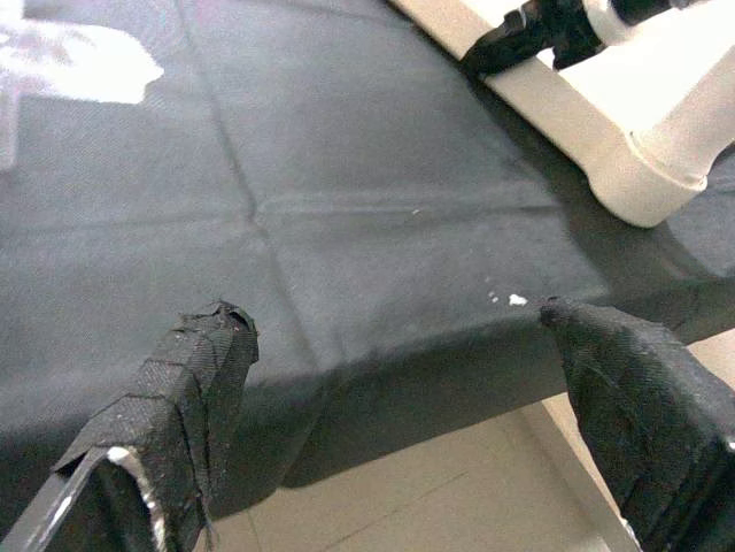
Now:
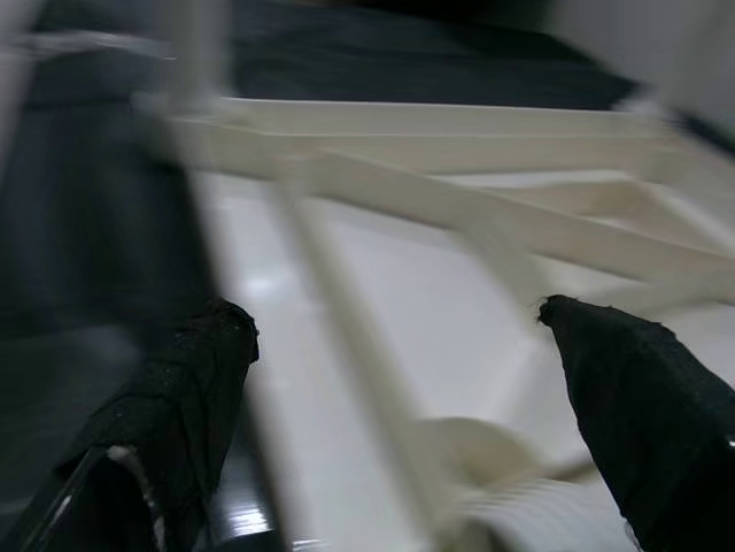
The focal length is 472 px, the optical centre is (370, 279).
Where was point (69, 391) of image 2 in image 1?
out of view
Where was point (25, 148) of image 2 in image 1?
out of view
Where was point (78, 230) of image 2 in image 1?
out of view
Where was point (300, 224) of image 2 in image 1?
out of view
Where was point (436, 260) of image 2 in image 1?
out of view
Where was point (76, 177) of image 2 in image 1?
out of view
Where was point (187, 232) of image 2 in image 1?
out of view
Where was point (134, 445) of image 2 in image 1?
on the gripper
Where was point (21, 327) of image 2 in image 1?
out of view
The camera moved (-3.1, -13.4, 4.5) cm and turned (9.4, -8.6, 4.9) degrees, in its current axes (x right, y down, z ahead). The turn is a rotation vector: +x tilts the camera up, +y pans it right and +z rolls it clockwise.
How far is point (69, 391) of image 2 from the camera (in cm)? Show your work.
In image 1: out of view, so can't triangulate
Depth ≈ 19.9 cm
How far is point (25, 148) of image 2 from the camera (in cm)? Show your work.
In image 1: out of view, so can't triangulate
Depth ≈ 31.0 cm
